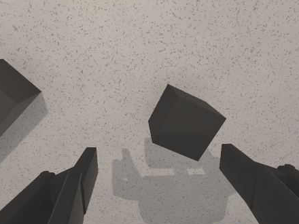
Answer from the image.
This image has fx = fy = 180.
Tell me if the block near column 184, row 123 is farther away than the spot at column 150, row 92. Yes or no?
No
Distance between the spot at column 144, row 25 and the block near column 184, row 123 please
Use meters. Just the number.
0.112
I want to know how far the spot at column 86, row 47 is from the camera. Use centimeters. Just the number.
19.6
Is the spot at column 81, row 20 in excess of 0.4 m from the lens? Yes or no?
No
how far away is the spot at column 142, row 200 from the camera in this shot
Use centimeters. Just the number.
28.0
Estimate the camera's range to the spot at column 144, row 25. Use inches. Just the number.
7.6
